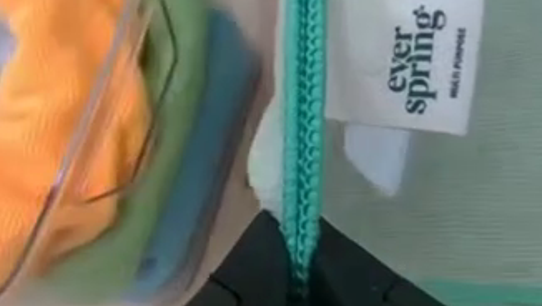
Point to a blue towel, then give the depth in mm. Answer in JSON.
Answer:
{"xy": [221, 125], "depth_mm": 244}

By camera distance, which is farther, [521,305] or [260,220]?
[521,305]

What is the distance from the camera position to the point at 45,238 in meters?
0.181

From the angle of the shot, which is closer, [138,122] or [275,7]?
[138,122]

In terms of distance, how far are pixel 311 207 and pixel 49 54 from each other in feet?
0.438

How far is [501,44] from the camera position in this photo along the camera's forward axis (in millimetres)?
214

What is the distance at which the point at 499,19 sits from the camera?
0.714 feet

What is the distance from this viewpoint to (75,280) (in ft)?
0.654

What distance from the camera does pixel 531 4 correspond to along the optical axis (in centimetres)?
21.4

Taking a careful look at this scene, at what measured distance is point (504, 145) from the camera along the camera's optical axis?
20.3cm

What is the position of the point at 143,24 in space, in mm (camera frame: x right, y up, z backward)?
(-49, 49, -202)

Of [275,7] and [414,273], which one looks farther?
[275,7]

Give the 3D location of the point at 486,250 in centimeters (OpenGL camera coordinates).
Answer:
(7.6, -3.4, -19.6)

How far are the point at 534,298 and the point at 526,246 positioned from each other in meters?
0.017

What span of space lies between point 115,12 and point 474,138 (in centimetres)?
14.6

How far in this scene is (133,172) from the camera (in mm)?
200

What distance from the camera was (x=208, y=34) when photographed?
23.2 cm

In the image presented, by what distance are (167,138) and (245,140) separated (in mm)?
49

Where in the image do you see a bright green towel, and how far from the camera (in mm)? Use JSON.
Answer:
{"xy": [162, 157], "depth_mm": 209}
